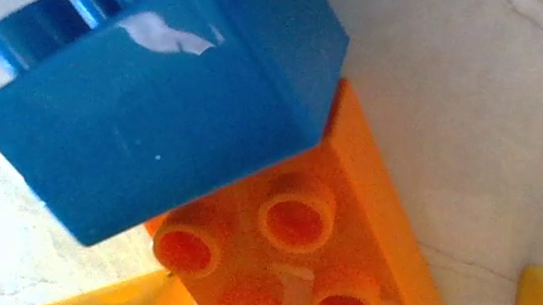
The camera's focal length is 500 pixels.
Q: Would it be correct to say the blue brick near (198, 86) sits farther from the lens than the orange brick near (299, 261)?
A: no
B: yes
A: A
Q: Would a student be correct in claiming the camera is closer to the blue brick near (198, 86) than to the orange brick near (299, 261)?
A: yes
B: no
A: A
